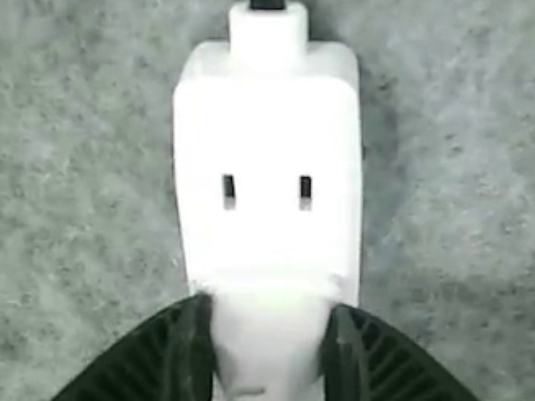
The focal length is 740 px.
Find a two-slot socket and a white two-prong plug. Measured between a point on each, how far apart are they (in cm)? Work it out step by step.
Two-slot socket: at (228, 177), depth ≈ 11.9 cm
White two-prong plug: at (267, 100), depth ≈ 11.5 cm
Difference across the image ≈ 1.3 cm
Depth difference = 11.9 - 11.5 = 0.4 cm
Distance = sqrt(difference across the image^2 + depth difference^2) = sqrt(1.3^2 + 0.4^2) = 1.4 cm
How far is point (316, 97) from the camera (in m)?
0.116
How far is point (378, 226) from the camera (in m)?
0.143
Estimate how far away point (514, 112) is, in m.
0.127
